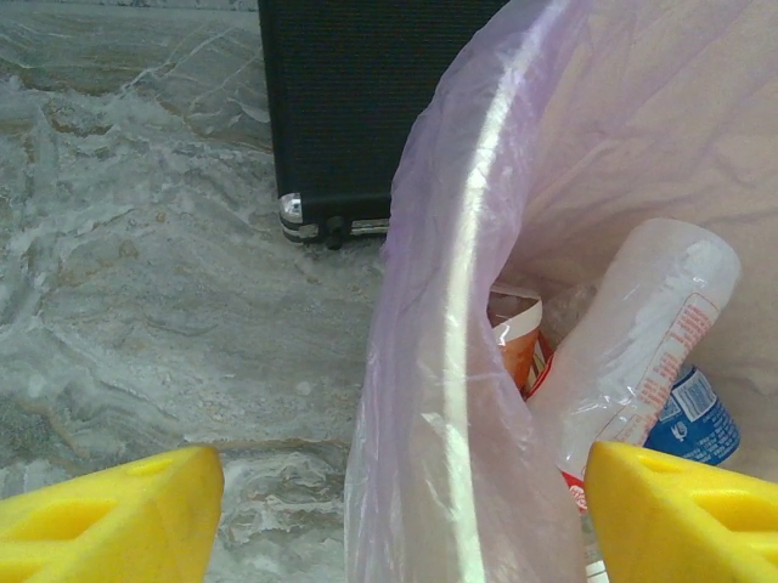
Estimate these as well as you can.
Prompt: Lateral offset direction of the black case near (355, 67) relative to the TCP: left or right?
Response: left

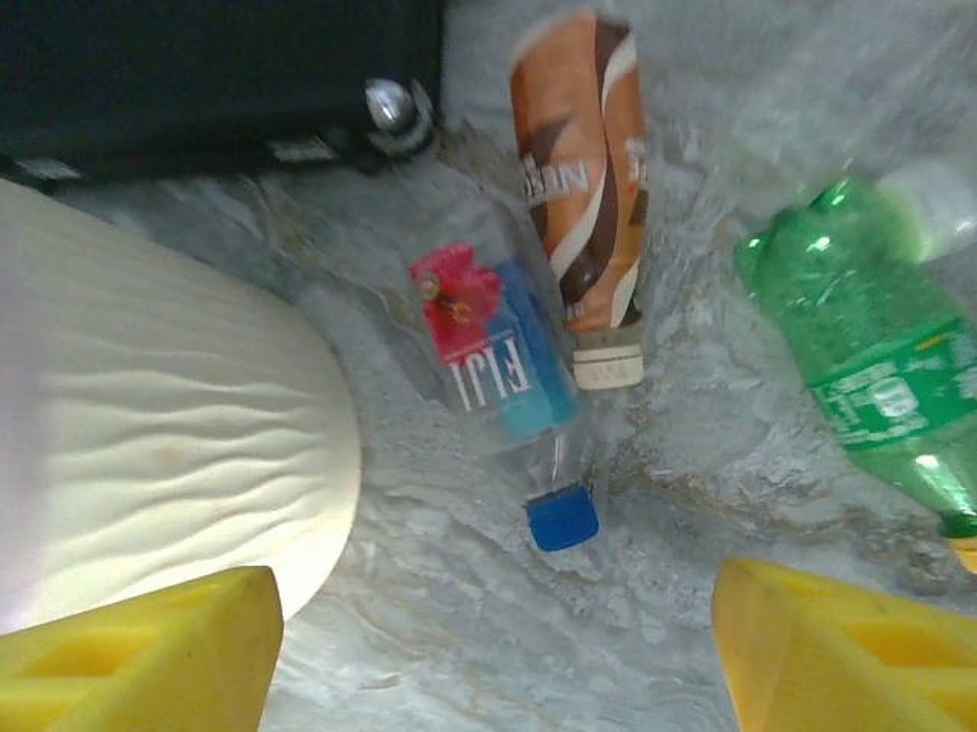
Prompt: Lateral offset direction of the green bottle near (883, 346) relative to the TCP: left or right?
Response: right

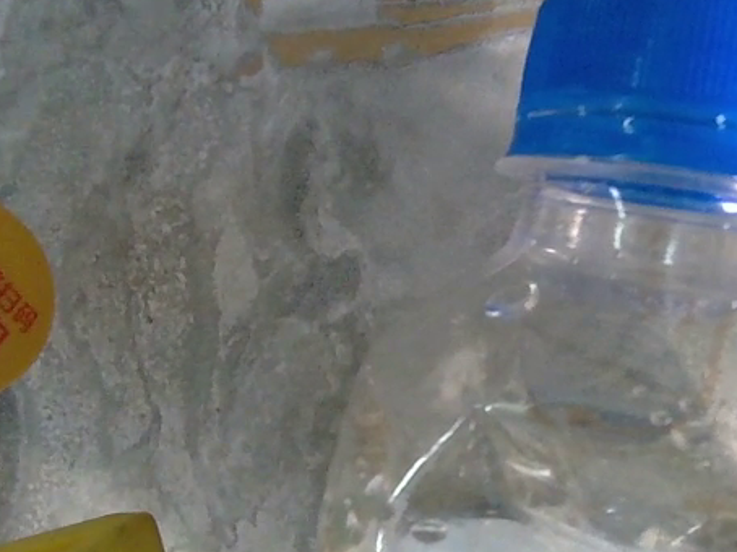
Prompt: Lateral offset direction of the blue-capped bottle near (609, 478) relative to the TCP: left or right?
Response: right

